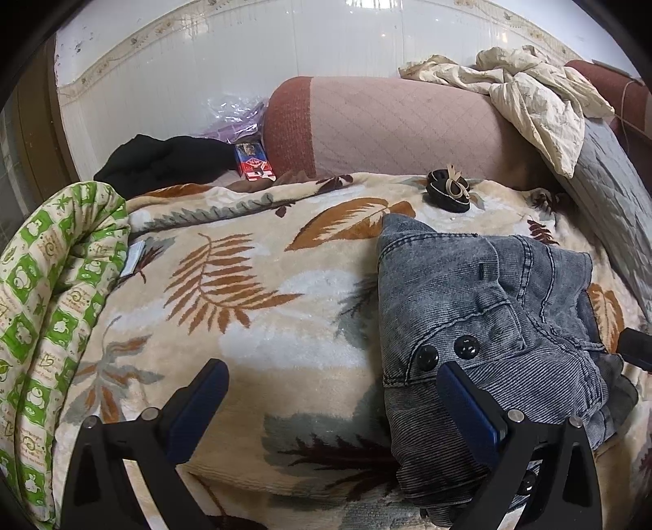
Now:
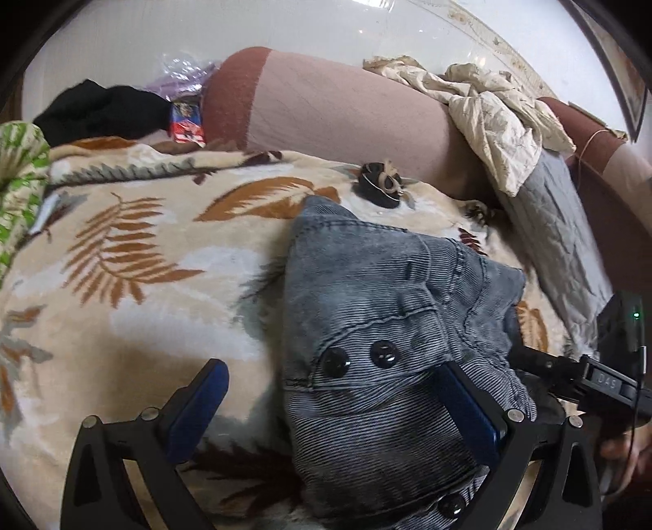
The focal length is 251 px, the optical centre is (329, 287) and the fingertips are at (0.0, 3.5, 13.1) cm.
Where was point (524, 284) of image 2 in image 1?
[592, 268]
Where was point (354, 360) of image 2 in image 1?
[442, 354]
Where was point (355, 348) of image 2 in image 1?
[442, 344]
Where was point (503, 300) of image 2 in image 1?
[574, 287]
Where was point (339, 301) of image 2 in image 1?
[426, 306]
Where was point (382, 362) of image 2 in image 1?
[465, 354]
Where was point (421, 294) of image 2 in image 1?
[495, 291]
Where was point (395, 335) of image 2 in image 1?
[475, 330]
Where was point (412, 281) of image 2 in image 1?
[486, 280]
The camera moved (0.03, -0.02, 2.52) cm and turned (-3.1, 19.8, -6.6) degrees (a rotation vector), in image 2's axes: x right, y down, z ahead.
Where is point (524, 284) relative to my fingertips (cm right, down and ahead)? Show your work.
Match in image 1: (592, 268)
Lens distortion: too large to triangulate
Estimated depth ≈ 19.9 cm
Right of the camera ≈ 19.9 cm
Down from the camera ≈ -0.3 cm
Offset = (right, down, depth) - fingertips = (19.9, -0.3, 19.9) - (0.0, 3.5, 13.1) = (19.9, -3.8, 6.8) cm
Between the fingers? no
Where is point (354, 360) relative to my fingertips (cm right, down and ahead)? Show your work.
Match in image 1: (442, 354)
Lens distortion: too large to triangulate
Estimated depth ≈ 11.1 cm
Right of the camera = (x - centre x) × depth / focal length = (354 - 329) × 11.1 / 251 = 1.1 cm
Down from the camera = (y - centre y) × depth / focal length = (360 - 287) × 11.1 / 251 = 3.2 cm
Offset = (right, down, depth) - fingertips = (1.1, 3.2, 11.1) - (0.0, 3.5, 13.1) = (1.1, -0.3, -2.0) cm
Between the fingers? yes
